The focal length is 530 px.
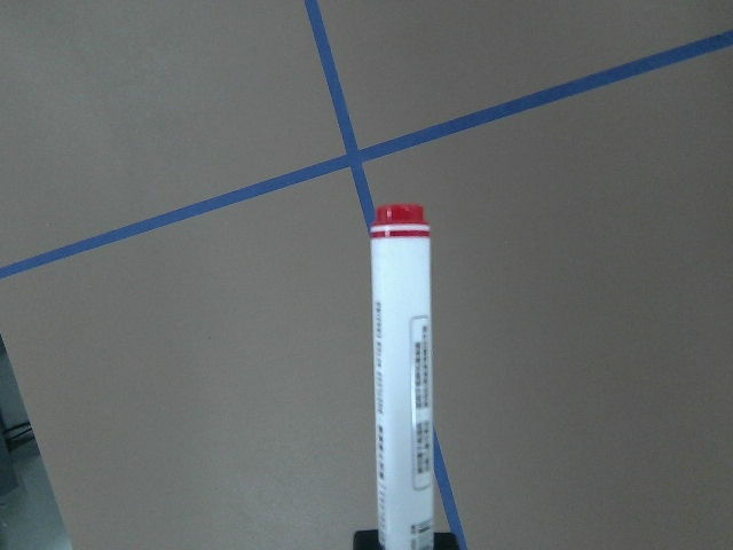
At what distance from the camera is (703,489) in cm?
40.6

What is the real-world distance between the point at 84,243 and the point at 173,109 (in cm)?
15.2

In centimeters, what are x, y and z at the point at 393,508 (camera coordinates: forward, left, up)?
(12.8, -0.6, -5.6)

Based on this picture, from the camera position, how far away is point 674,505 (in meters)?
0.413

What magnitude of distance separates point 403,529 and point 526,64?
1.170 feet

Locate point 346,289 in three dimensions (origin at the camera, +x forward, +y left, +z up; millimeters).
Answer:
(444, 17, -10)

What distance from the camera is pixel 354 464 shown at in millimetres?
465

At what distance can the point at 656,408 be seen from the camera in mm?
405

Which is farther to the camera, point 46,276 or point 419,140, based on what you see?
point 46,276

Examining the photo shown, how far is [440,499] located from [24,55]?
0.537m

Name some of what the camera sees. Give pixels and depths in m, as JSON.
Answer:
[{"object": "red-capped white marker", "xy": [401, 379], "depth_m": 0.125}]

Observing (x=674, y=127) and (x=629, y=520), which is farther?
(x=629, y=520)

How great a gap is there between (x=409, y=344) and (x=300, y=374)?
35.3 centimetres

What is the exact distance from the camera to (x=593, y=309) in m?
0.404

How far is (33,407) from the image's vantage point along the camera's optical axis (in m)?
0.529

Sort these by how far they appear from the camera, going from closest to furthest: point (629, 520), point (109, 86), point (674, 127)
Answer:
point (674, 127), point (629, 520), point (109, 86)

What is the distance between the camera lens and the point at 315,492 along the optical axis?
0.477 metres

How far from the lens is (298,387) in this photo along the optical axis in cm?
46.6
